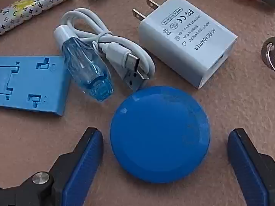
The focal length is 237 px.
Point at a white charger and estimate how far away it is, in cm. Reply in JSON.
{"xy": [186, 38], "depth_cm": 12.4}
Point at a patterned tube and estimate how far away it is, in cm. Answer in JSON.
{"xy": [29, 8], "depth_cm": 15.4}
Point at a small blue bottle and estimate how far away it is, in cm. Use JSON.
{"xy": [87, 69], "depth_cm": 11.3}
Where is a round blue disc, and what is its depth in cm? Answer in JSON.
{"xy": [160, 134], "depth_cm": 11.0}
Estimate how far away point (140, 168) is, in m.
0.103
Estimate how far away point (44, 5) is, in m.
0.158
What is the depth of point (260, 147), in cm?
12.0
